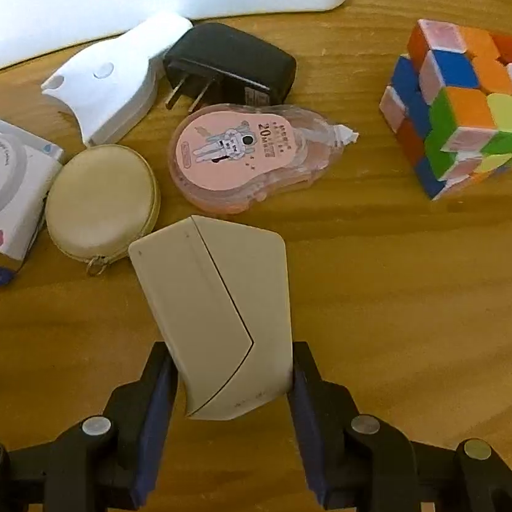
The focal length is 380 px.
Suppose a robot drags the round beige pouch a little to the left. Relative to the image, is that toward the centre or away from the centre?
away from the centre
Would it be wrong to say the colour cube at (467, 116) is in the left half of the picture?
yes
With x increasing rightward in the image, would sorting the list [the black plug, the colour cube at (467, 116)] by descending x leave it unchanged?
no
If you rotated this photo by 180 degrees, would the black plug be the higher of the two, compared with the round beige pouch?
no
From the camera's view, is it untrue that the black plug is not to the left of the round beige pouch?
no
